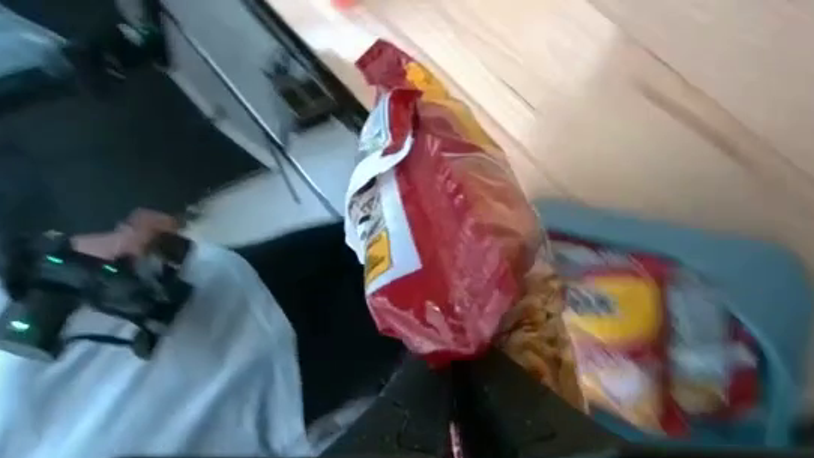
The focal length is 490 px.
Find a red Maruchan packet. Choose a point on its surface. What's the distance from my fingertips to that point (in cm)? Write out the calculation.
Where the fingertips would meet: at (448, 355), depth: about 10.9 cm
Red Maruchan packet: at (443, 232), depth: about 9.2 cm
Forward = object depth - fingertip depth = 9.2 - 10.9 = -1.7 cm
Right of the fingertips: about -0.2 cm
Down from the fingertips: about -2.6 cm
Total distance = sqrt(forward^2 + right^2 + down^2) = sqrt((-1.7)^2 + (-0.2)^2 + (-2.6)^2) = 3.1 cm
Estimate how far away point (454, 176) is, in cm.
9.5
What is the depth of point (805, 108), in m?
0.198
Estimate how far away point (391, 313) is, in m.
0.093
